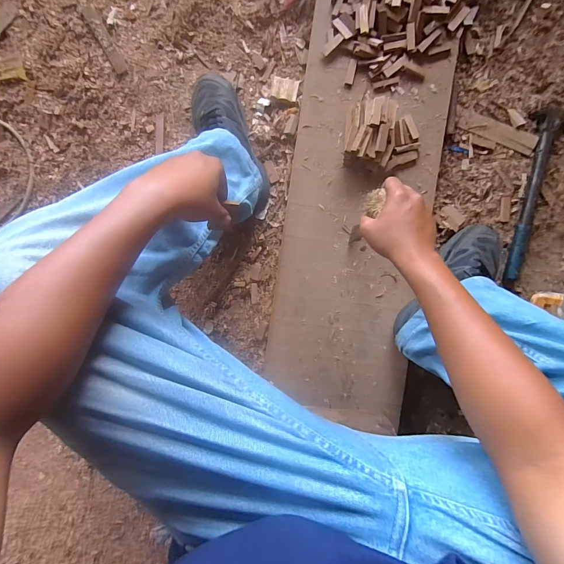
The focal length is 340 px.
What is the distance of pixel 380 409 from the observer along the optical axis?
0.699 metres

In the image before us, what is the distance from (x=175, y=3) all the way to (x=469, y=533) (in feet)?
3.318

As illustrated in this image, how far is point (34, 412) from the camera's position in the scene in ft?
0.828

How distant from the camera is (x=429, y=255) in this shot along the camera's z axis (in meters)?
0.425

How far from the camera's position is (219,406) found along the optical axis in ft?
1.038

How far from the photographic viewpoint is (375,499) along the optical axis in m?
0.327

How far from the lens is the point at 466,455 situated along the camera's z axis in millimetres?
411

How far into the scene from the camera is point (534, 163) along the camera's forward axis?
0.681 meters

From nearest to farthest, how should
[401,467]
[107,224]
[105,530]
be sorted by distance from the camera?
[107,224] → [401,467] → [105,530]

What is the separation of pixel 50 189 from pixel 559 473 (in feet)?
3.104

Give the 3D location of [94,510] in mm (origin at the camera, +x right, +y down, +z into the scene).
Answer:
(-427, 513, 781)

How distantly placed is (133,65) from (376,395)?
886 millimetres

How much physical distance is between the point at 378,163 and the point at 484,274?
271 mm

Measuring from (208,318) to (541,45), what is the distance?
90.0 centimetres

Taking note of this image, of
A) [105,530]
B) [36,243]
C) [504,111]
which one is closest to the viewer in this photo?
[36,243]

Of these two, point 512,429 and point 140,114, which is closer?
point 512,429

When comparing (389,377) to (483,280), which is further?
(389,377)

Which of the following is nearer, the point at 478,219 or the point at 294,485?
the point at 294,485

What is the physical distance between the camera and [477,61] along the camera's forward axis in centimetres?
68.4

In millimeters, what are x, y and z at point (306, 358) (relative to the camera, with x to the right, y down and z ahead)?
(46, 150, 691)

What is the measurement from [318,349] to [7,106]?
897 millimetres

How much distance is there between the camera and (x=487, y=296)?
21.70 inches

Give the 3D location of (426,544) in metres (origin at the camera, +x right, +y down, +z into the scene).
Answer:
(0.123, 0.224, 0.320)
